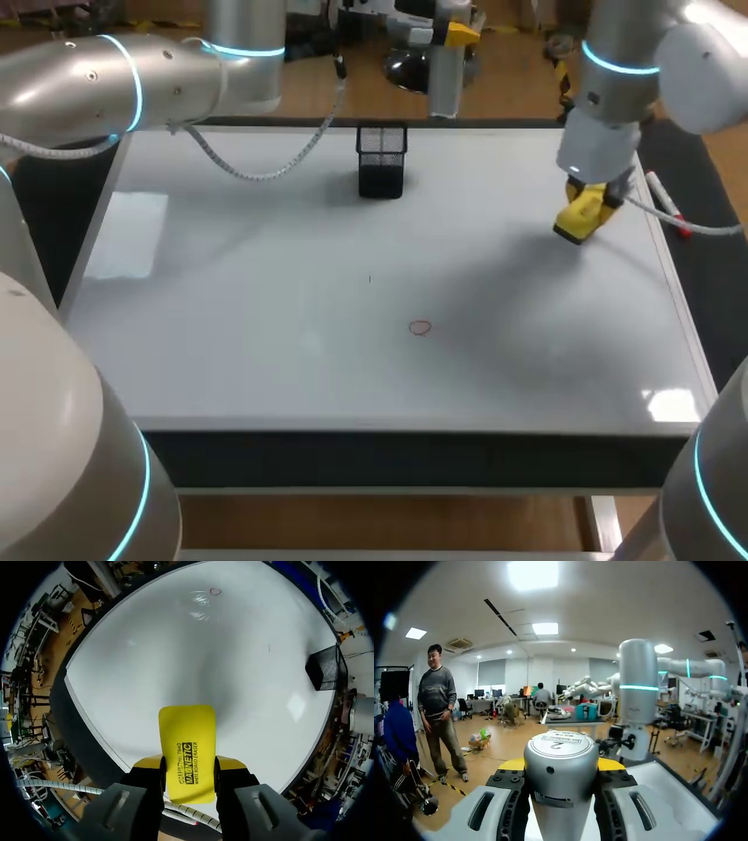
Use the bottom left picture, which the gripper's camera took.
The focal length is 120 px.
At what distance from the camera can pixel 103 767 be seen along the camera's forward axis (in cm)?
17.6

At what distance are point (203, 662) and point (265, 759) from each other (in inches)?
7.85

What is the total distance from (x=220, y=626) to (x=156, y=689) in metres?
0.151

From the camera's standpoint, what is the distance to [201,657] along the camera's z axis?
176 millimetres

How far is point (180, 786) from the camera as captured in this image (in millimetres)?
91

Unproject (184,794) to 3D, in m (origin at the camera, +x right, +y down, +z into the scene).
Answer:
(-0.005, 0.083, 0.091)

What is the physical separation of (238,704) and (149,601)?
26.3 cm

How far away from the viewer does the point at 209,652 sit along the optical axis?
0.579 ft

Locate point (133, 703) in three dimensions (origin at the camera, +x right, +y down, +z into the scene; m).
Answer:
(-0.088, 0.000, 0.177)

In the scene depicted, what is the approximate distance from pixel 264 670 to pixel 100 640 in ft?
1.049

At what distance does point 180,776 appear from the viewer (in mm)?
91

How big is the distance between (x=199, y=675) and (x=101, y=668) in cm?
17.8

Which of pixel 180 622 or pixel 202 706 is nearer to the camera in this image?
pixel 202 706

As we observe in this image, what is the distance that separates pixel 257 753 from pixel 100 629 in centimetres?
39.9

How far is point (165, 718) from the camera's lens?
9.6 cm

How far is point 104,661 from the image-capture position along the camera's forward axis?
178 millimetres

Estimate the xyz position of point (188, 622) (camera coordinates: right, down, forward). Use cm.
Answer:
(-0.3, -13.9, 17.7)

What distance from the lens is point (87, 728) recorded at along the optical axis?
177 mm

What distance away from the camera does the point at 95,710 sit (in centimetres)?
17.7

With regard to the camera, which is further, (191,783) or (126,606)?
(126,606)
